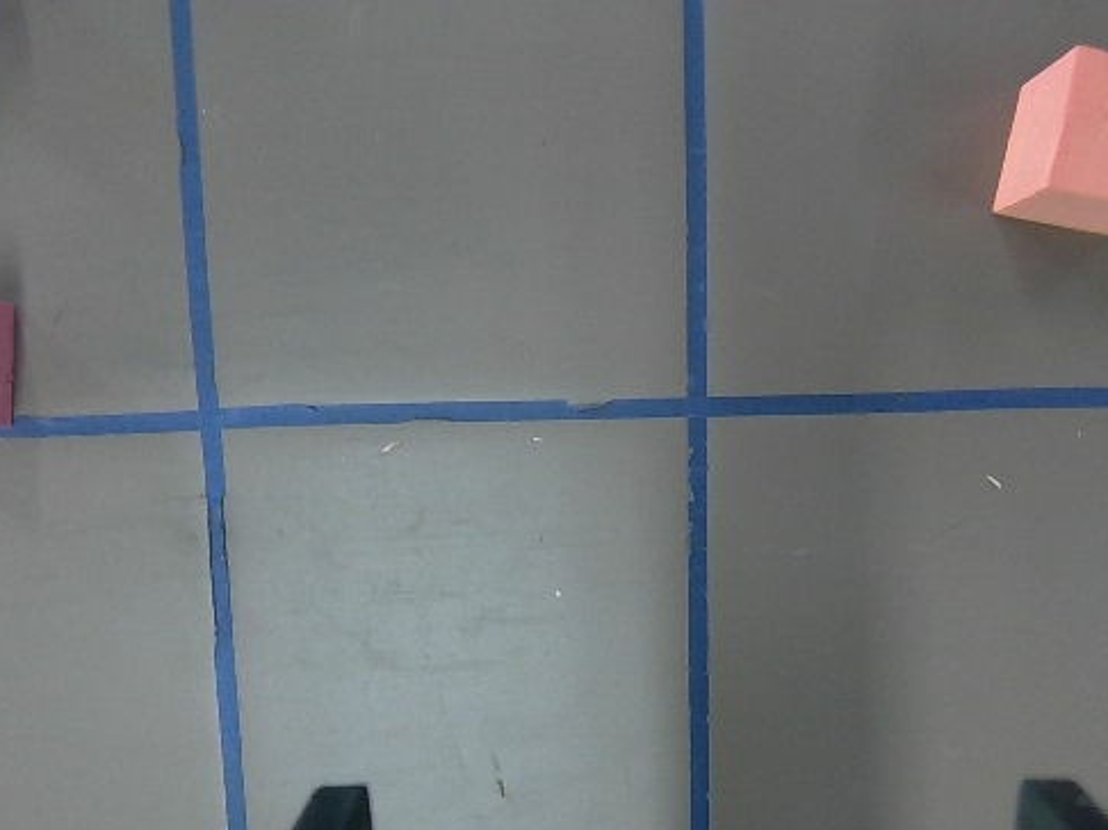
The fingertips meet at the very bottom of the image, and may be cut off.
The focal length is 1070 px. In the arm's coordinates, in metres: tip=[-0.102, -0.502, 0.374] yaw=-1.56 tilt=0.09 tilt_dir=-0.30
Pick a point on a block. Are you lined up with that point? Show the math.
Block: pixel (1106, 124)
Spot straight below the gripper: (636, 531)
Gap right in the picture ≈ 0.200 m
Gap up in the picture ≈ 0.177 m
Picture right, in the arm's axes = (cos(yaw), sin(yaw)) = (cos(-1.56), sin(-1.56)) = (0.011, -1.000)
Picture up, in the arm's axes = (-sin(yaw), cos(yaw)) = (1.000, 0.011)
Move = gap right × picture right + gap up × picture up = 0.200 × (0.011, -1.000) + 0.177 × (1.000, 0.011) = (0.179, -0.198) m
Goal = tip + move = (-0.102, -0.502) + (0.179, -0.198) = (0.077, -0.700) m
Distance to move = √(0.179² + (-0.198)²) = 0.267 m
Lined up (within 0.02 m)? 0.267 ≥ 0.02, so no
